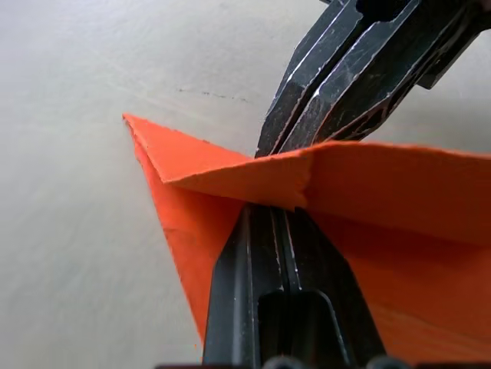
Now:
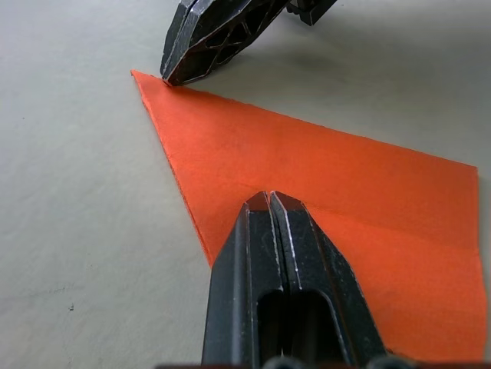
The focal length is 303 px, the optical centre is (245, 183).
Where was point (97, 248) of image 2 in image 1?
[73, 352]
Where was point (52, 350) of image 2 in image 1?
out of view
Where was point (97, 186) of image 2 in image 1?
[71, 268]
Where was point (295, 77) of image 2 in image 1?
hidden
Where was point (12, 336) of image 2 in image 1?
out of view
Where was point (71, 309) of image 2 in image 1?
out of view
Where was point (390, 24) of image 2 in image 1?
hidden
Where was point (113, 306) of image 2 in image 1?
out of view
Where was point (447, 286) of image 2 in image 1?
out of view
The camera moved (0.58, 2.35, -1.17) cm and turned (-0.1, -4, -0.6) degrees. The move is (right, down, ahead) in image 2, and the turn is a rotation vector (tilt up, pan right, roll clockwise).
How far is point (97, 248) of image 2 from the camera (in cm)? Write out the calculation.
Same point in image 1: (73, 352)
Lens distortion: small
With the camera's turn undone = (73, 352) rotated by (0.1, 4, 0.6) degrees = (98, 344)
Parallax in y = 344 - 248 = 96 px
Pixels from centre = 344 - 183 = 161 px
Depth = (focal length * move down - pixels from centre * move ahead) / parallax = (303 * 2.35 - 161 * (-1.17)) / 96 = (712.05 - (-188.37)) / 96 = 900.42 / 96 = 9.4 cm
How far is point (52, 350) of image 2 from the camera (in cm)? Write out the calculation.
Same point in image 1: out of view, so can't triangulate
Depth ≈ 7.8 cm
